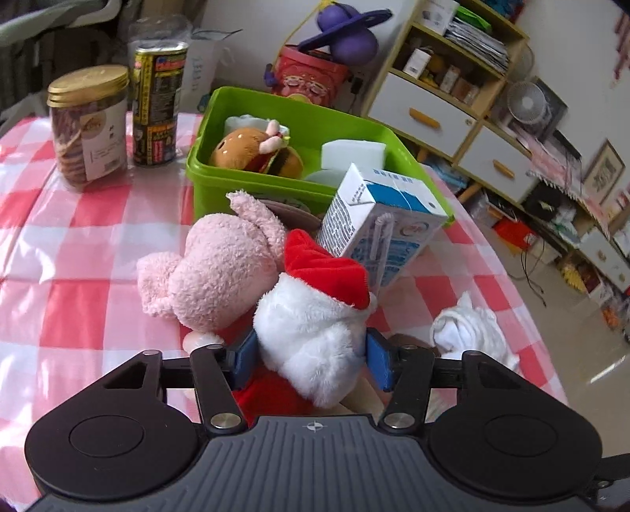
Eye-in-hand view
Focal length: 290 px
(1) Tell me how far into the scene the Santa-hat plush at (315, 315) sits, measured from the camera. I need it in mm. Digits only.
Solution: 124
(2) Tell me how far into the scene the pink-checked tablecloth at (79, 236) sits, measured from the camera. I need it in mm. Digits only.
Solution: 189
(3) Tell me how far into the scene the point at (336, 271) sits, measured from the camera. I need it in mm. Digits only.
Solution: 133
